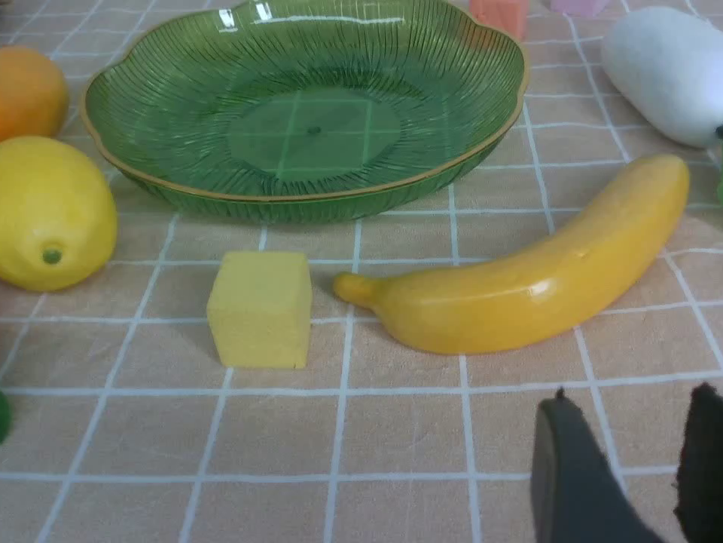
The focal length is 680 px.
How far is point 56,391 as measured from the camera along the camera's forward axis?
274mm

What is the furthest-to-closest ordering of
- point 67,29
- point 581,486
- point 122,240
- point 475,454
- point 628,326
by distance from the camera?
point 67,29 → point 122,240 → point 628,326 → point 475,454 → point 581,486

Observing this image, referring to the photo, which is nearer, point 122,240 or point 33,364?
point 33,364

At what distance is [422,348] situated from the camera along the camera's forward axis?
27.1cm

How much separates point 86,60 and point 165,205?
20.1cm

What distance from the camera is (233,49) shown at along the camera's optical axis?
461 mm

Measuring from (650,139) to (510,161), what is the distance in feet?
0.258

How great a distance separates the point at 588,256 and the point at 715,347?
0.060 m

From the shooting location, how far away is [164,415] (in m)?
0.261

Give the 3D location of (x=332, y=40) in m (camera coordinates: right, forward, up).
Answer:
(-0.019, 0.461, 0.154)

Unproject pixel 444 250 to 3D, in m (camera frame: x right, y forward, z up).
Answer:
(0.039, 0.320, 0.010)

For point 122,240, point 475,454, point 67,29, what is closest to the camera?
point 475,454

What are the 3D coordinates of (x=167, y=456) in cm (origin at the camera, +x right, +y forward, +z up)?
(-7.0, 24.7, -6.7)

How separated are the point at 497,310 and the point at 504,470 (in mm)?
59

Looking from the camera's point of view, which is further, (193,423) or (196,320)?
(196,320)

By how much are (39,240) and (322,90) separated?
0.726 ft

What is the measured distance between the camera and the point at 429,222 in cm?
33.6

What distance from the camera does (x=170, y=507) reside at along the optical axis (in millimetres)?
232

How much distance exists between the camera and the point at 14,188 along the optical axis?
282 millimetres

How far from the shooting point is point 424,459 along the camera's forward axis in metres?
0.239

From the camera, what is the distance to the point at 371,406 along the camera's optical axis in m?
0.257

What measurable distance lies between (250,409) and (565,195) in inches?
7.50
